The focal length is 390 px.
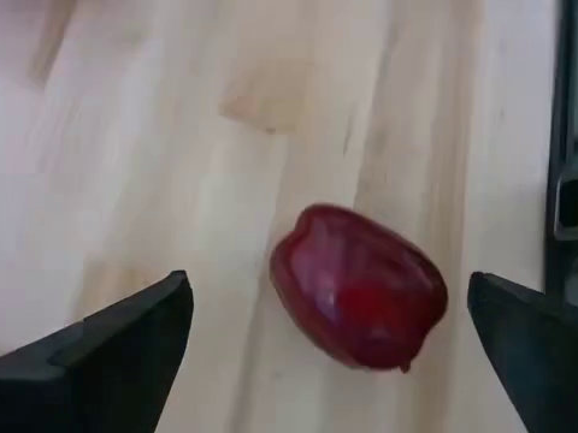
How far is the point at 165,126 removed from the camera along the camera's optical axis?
21.5cm

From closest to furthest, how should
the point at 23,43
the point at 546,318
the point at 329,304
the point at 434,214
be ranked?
the point at 546,318, the point at 329,304, the point at 23,43, the point at 434,214

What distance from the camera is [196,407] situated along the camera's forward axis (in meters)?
0.197

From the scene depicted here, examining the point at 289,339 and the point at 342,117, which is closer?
the point at 289,339

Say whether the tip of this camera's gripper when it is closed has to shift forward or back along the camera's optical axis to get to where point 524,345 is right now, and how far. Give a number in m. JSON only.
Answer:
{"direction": "back", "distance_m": 0.027}

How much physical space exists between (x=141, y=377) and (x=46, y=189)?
0.156 m

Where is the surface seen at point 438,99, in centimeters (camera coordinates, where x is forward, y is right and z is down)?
(26.1, 10.1, -7.9)

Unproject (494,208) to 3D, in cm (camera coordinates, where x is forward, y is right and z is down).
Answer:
(25.7, 13.8, -0.5)

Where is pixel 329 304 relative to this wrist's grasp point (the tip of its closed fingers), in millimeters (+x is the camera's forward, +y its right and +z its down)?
(65, 5, 19)

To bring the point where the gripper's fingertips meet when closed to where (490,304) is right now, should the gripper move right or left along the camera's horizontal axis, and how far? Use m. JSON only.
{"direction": "right", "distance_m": 0.037}

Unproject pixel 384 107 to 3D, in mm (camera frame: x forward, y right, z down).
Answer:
(250, 62, -70)

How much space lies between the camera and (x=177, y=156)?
0.702ft

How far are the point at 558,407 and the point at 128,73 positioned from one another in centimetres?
23.0

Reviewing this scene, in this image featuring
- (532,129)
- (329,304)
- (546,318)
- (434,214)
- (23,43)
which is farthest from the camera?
(532,129)

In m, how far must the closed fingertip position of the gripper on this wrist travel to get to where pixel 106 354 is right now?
0.061

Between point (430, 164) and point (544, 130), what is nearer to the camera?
point (430, 164)

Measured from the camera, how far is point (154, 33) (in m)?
0.222

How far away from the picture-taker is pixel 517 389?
85 mm

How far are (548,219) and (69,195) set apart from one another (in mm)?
297

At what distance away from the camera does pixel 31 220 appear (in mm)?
193

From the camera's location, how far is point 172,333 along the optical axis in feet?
0.304

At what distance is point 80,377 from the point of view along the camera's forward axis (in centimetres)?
6.1

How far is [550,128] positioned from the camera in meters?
0.281

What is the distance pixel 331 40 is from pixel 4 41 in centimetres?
18.1

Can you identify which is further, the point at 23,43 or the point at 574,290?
the point at 574,290

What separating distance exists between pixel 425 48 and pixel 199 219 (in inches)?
7.54

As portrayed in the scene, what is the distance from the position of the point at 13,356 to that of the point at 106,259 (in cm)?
14.3
